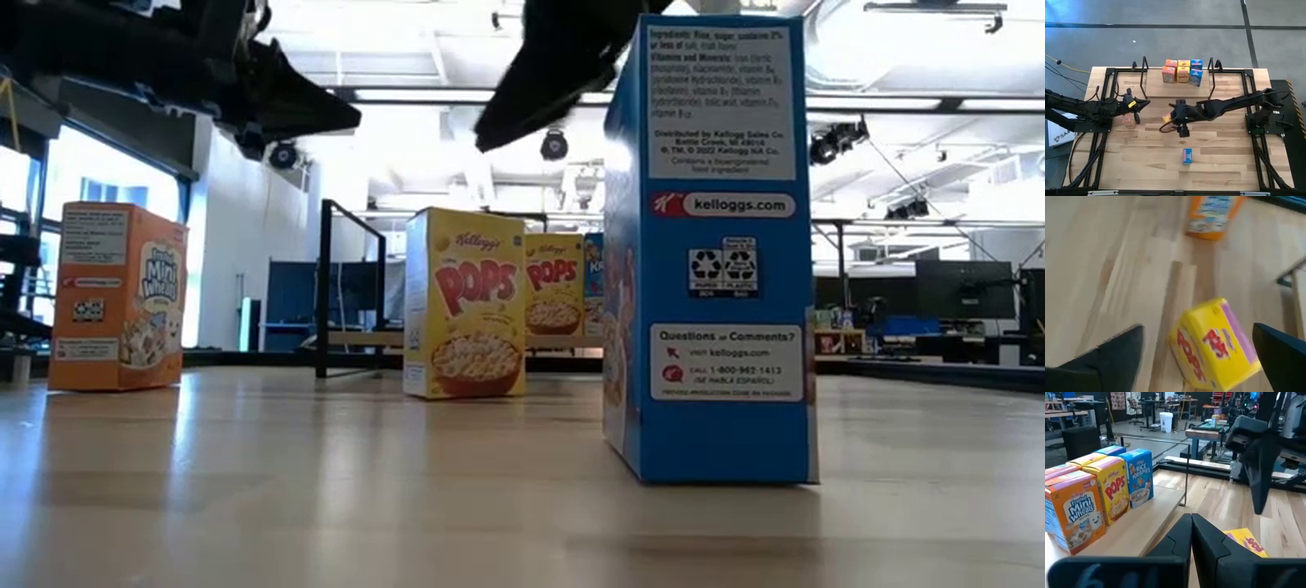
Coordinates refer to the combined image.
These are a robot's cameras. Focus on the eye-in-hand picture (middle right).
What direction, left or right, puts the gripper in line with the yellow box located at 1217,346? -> right
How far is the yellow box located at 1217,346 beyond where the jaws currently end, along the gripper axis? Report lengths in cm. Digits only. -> 3.0
